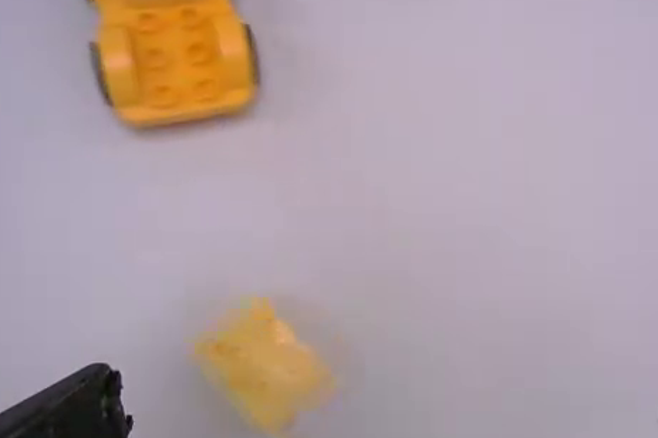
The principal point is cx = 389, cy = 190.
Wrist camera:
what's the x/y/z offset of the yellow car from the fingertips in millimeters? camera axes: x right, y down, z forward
(-87, -91, 128)
